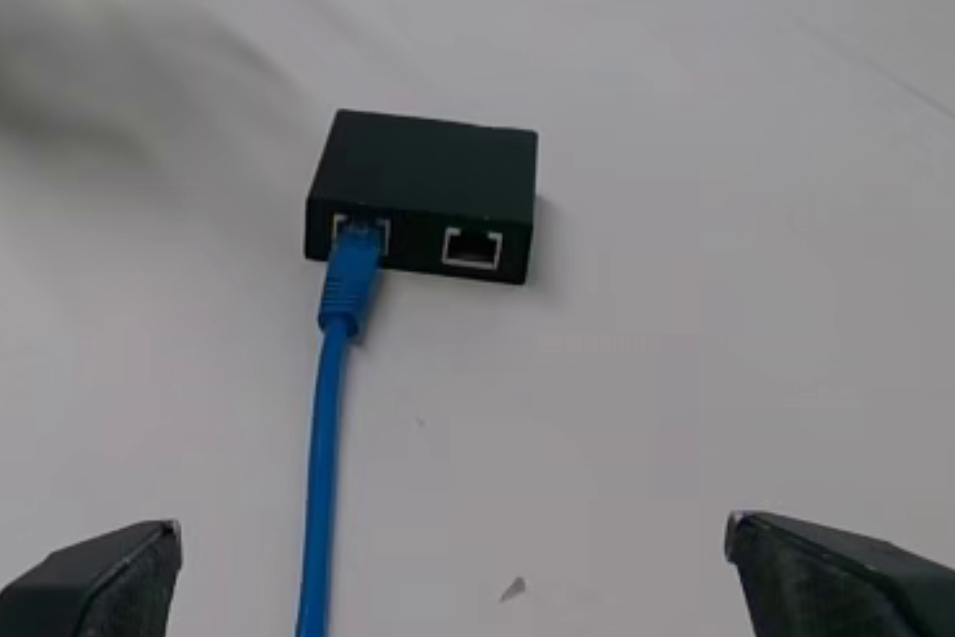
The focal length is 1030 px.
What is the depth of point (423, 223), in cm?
24.4
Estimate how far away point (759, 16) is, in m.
0.376
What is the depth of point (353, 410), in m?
0.220
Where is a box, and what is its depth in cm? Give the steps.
Position in the image: (425, 198)
Edge pixels: (313, 183), (534, 209)
Apparent size = √((534 - 313)² + (209 - 183)²) = 223 px
Physical size ≈ 5.4 cm
Distance = focal length × physical size / apparent size = 1030 × 5.4 / 223 = 24.9 cm
